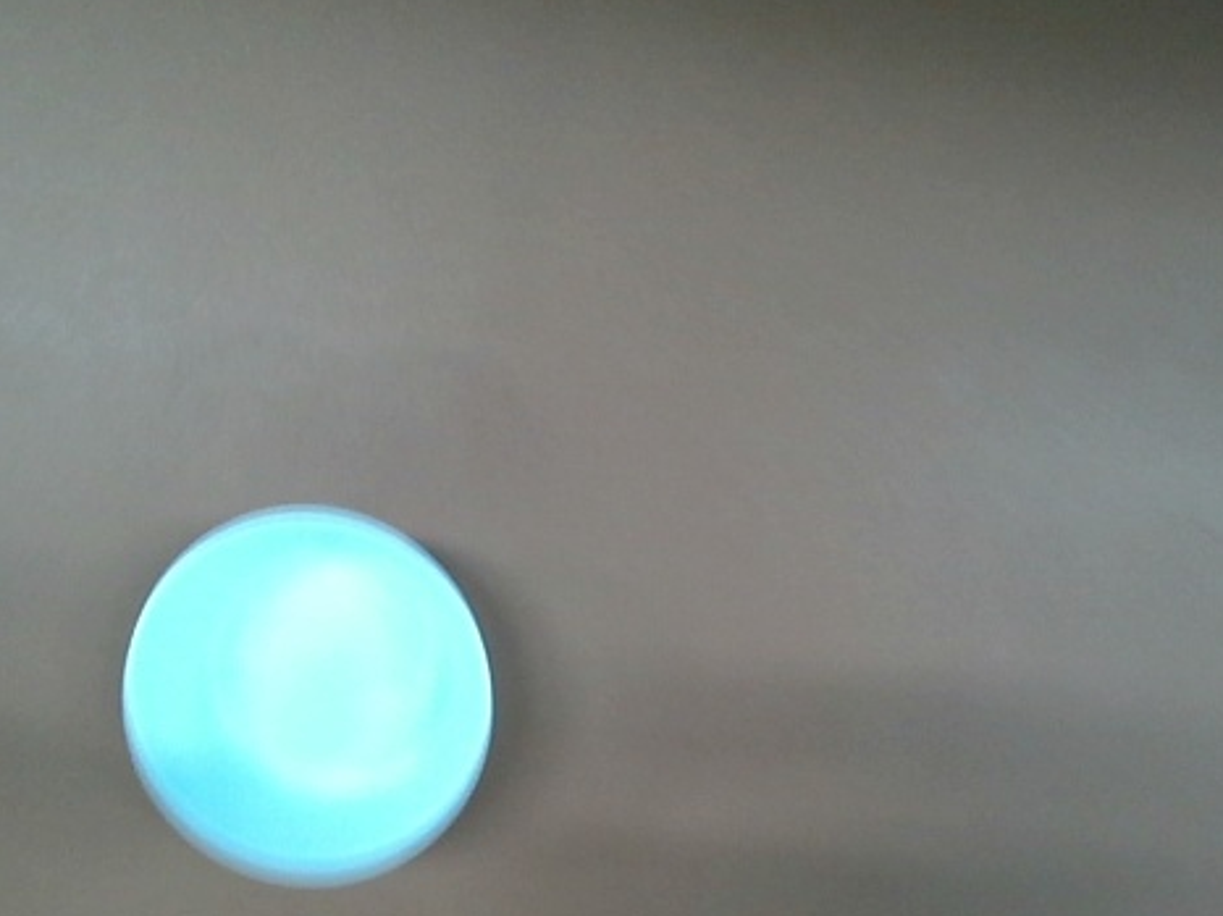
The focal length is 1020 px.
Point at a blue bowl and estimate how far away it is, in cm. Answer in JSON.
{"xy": [308, 673], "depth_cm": 37.0}
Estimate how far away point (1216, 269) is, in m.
0.360
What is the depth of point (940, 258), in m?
0.359
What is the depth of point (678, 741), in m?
0.376
